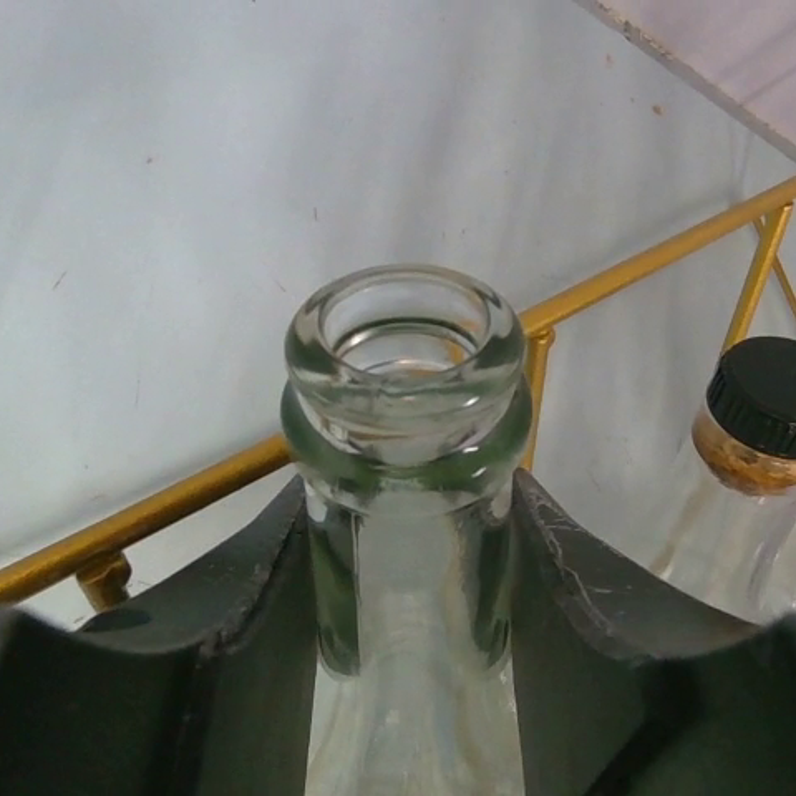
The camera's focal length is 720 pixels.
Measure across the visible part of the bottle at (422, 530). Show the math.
Physical size ≈ 3.3 cm
Edges: (309, 530), (509, 530)
Size in the image = 509 - 309 = 200 px
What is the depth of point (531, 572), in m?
0.10
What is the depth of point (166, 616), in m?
0.07
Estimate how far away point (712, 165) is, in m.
0.47
